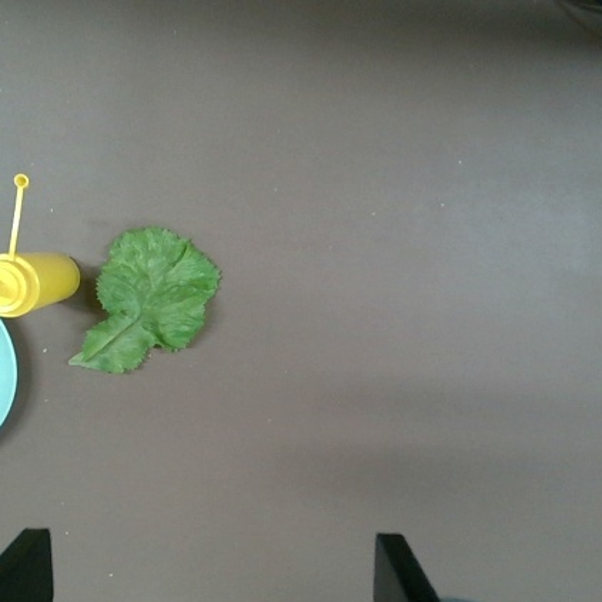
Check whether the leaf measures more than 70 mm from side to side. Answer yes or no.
yes
